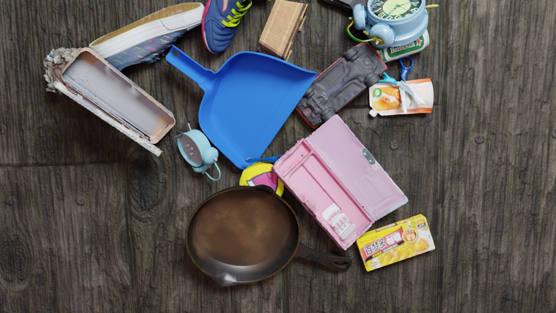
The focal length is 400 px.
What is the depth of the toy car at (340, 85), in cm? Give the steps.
Edges: (300, 114), (378, 53)
Real size ≈ 19.5 cm
Size in the image = √((378 − 300)² + (114 − 53)²) = 99 px
Distance from the camera = focal length × real size ÷ size in the image = 400 × 19.5 ÷ 99 = 78.8 cm
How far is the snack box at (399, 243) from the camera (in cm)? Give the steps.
Edges: (360, 254), (430, 230)
Real size ≈ 15.6 cm
Size in the image = √((430 − 360)² + (254 − 230)²) = 74 px
Distance from the camera = focal length × real size ÷ size in the image = 400 × 15.6 ÷ 74 = 84.3 cm
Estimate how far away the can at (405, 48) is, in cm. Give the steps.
Edges: (379, 56), (429, 37)
Real size ≈ 10.3 cm
Size in the image = √((429 − 379)² + (56 − 37)²) = 53 px
Distance from the camera = focal length × real size ÷ size in the image = 400 × 10.3 ÷ 53 = 77.7 cm
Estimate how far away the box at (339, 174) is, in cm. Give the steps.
Edges: (300, 139), (370, 227)
Real size ≈ 22.7 cm
Size in the image = √((370 − 300)² + (227 − 139)²) = 112 px
Distance from the camera = focal length × real size ÷ size in the image = 400 × 22.7 ÷ 112 = 81.1 cm
